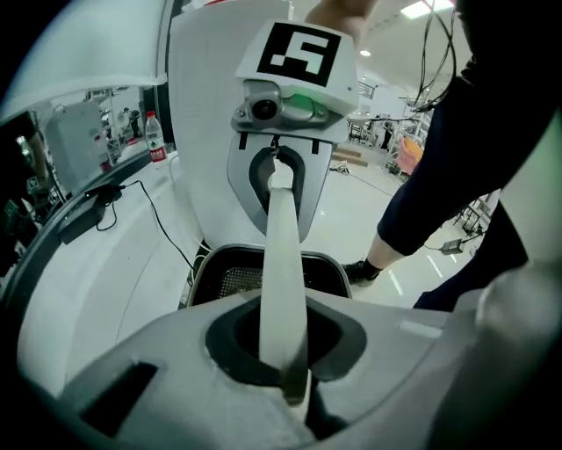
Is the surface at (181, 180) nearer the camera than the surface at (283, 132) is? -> no
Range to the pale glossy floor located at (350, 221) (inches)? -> 35.6 inches
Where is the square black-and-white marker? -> On top of the gripper device facing the camera
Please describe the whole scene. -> A wide-angle view shows two grey and white gripper devices facing each other, with a long pale strip stretched between them above a black basket. A person in dark clothing stands on the right on a shiny pale floor. Behind them is a bright, cluttered room with cables and equipment.
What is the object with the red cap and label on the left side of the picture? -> It is a clear plastic bottle.
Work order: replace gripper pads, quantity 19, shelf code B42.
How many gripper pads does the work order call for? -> The work order calls for 19 gripper pads.
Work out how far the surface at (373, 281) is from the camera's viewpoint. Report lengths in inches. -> 19.9 inches
